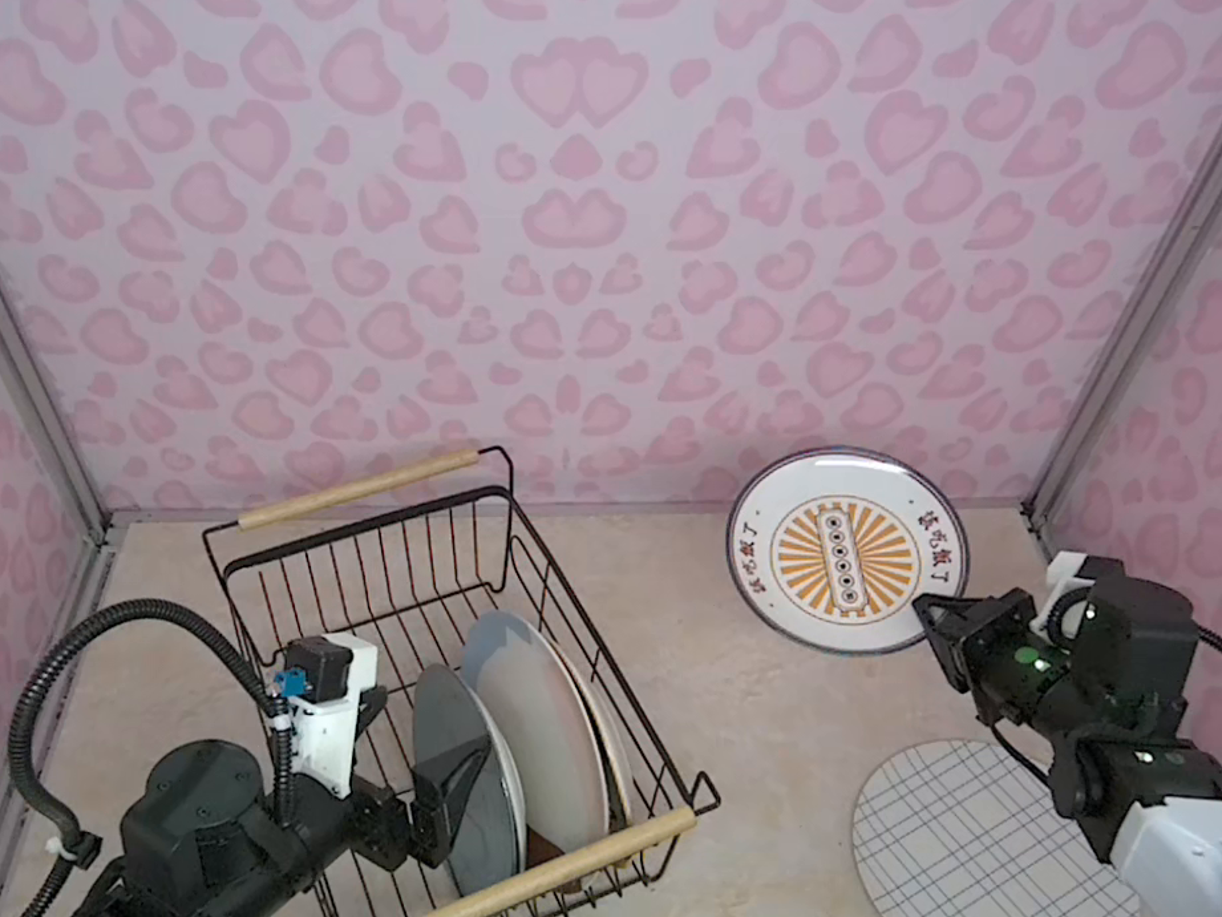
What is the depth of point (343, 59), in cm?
86.8
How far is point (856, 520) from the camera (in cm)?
86.7
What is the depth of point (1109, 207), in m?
0.969
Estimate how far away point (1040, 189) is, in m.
0.959
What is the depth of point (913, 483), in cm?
86.3
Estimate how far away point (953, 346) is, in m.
1.093
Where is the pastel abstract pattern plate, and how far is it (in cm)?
(545, 707), 81.4 cm
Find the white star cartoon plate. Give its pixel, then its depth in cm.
(614, 782), 78.4 cm
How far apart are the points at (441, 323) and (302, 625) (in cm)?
35.7
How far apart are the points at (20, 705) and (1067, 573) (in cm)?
71.4
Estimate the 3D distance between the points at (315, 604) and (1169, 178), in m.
0.936
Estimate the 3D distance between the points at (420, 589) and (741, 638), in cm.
36.3
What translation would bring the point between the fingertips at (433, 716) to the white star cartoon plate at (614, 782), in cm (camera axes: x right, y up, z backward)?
13.4, -6.4, -10.5
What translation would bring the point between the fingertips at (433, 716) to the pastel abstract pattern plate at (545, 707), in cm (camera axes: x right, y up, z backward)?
8.0, -0.9, -13.4
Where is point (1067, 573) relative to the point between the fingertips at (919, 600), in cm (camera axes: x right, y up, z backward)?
8.3, 2.0, 7.1
